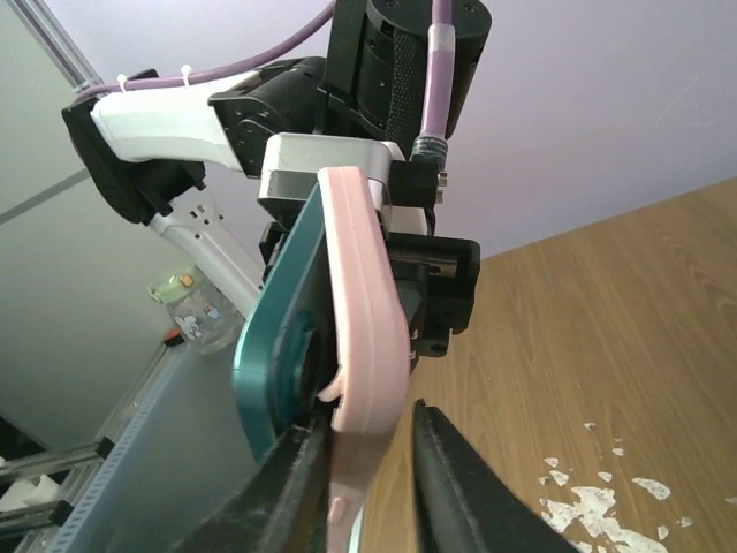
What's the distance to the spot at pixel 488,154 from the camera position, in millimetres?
Roughly 706 millimetres
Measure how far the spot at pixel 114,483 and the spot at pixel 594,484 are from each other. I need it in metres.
Roughly 0.685 metres
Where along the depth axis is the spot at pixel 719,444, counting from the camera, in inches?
Roughly 14.7 inches
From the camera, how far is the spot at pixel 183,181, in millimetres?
Roughly 461 millimetres
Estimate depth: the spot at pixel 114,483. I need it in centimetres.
Roughly 69.7 centimetres
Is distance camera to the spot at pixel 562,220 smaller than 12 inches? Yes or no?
No
